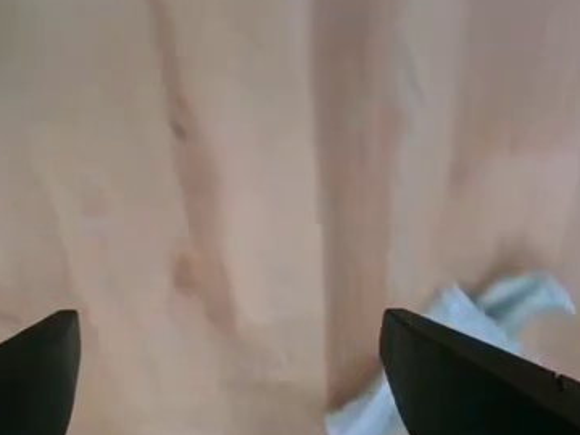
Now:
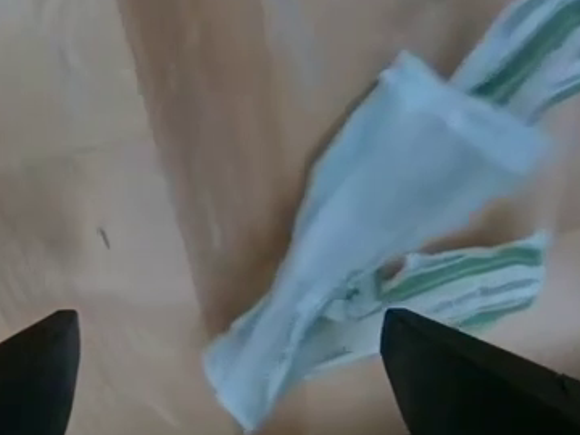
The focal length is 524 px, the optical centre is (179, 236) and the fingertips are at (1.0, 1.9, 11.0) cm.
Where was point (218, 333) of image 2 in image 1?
[335, 409]
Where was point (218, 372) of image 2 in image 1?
[336, 431]
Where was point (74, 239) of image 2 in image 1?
[274, 357]
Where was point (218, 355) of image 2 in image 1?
[337, 422]
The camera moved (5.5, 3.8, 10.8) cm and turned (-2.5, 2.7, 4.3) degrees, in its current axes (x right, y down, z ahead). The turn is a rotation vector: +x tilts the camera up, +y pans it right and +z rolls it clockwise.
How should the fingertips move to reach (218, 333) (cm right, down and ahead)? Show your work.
Same point in image 1: (335, 409)
Lens distortion: small
With the camera's turn undone = (335, 409) rotated by (2.5, -2.7, -4.3) degrees = (318, 371)
Disparity in x = 318 − 218 = 100 px
Pixels from centre = 318 − 179 = 139 px
Depth = (focal length × move right − pixels from centre × move ahead) / disparity = (524 × 5.5 − 139 × 10.8) / 100 = (2882 − 1501.2) / 100 = 1380.8 / 100 = 13.8 cm
Right of the camera = (x − centre x) × depth / focal length = (218 − 179) × 13.8 / 524 = 1.0 cm
Down from the camera = (y − centre y) × depth / focal length = (333 − 236) × 13.8 / 524 = 2.6 cm
From the fingertips = (right, down, depth) − fingertips = (1.0, 2.6, 13.8) − (1.0, 1.9, 11.0) = (0.0, 0.7, 2.8) cm
Between the fingers? no
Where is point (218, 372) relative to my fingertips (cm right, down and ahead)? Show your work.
Same point in image 1: (336, 431)
Lens distortion: small
With the camera's turn undone = (336, 431) rotated by (2.5, -2.7, -4.3) degrees = (320, 392)
Disparity in x = 320 − 218 = 102 px
Pixels from centre = 320 − 179 = 141 px
Depth = (focal length × move right − pixels from centre × move ahead) / disparity = (524 × 5.5 − 141 × 10.8) / 102 = (2882 − 1522.8) / 102 = 1359.2 / 102 = 13.3 cm
Right of the camera = (x − centre x) × depth / focal length = (218 − 179) × 13.3 / 524 = 1.0 cm
Down from the camera = (y − centre y) × depth / focal length = (372 − 236) × 13.3 / 524 = 3.5 cm
From the fingertips = (right, down, depth) − fingertips = (1.0, 3.5, 13.3) − (1.0, 1.9, 11.0) = (0.0, 1.6, 2.3) cm
Between the fingers? no
